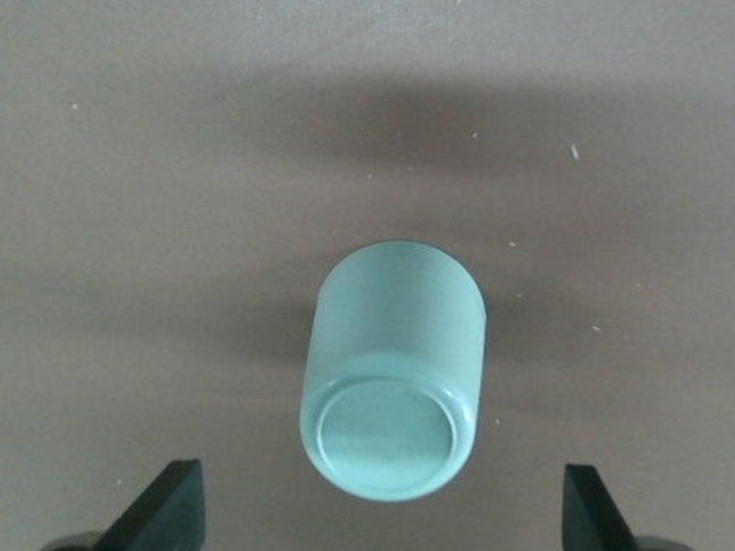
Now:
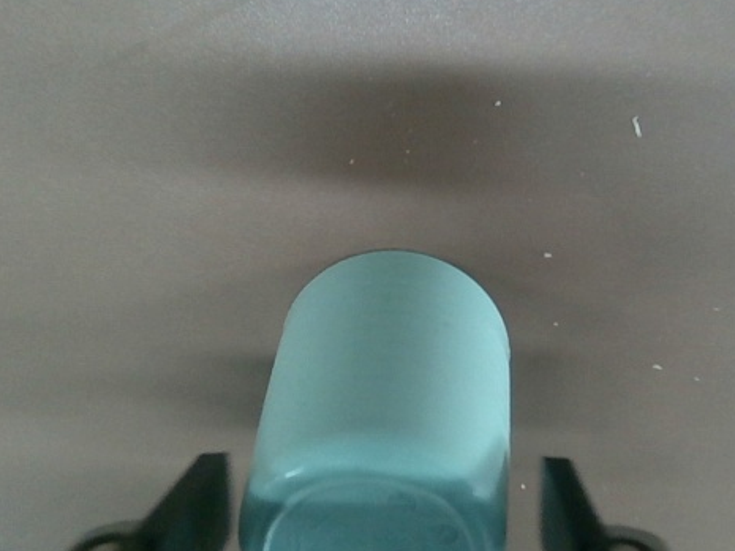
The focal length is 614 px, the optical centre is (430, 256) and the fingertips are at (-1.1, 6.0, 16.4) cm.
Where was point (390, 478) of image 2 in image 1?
[400, 381]
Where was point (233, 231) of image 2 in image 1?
[282, 226]
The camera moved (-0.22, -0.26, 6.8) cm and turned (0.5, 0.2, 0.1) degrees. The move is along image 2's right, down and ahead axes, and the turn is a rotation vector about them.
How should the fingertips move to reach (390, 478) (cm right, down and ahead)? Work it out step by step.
Same point in image 1: (400, 381)
Lens distortion: small
With the camera's turn undone = (400, 381) rotated by (-0.5, -0.2, -0.1) degrees = (398, 387)
Parallax in y = 387 - 478 = -91 px
Pixels from centre = 387 - 256 = 131 px
Depth = (focal length × move down - pixels from centre × move ahead) / parallax = (614 × (-0.26) - 131 × 6.8) / (-91) = (-159.64 - 890.8) / (-91) = -1050.44 / (-91) = 11.5 cm
Right of the camera = (x - centre x) × depth / focal length = (390 - 430) × 11.5 / 614 = -0.7 cm
Down from the camera = (y - centre y) × depth / focal length = (478 - 256) × 11.5 / 614 = 4.2 cm
From the fingertips = (right, down, depth) - fingertips = (-0.7, 4.2, 11.5) - (-1.1, 6.0, 16.4) = (0.4, -1.8, -4.9) cm
Would closing now pinch that exact spot? no
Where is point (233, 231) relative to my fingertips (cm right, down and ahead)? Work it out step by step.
Same point in image 1: (282, 226)
Lens distortion: small
With the camera's turn undone = (282, 226) rotated by (-0.5, -0.2, -0.1) degrees = (280, 232)
Parallax in x = 280 - 233 = 47 px
Pixels from centre = 280 - 430 = -150 px
Depth = (focal length × move right - pixels from centre × move ahead) / parallax = (614 × (-0.22) - (-150) × 6.8) / 47 = (-135.08 - (-1020)) / 47 = 884.92 / 47 = 18.8 cm
Right of the camera = (x - centre x) × depth / focal length = (233 - 430) × 18.8 / 614 = -6.0 cm
Down from the camera = (y - centre y) × depth / focal length = (231 - 256) × 18.8 / 614 = -0.8 cm
From the fingertips = (right, down, depth) - fingertips = (-6.0, -0.8, 18.8) - (-1.1, 6.0, 16.4) = (-4.9, -6.8, 2.4) cm
Would closing now pinch that exact spot? no
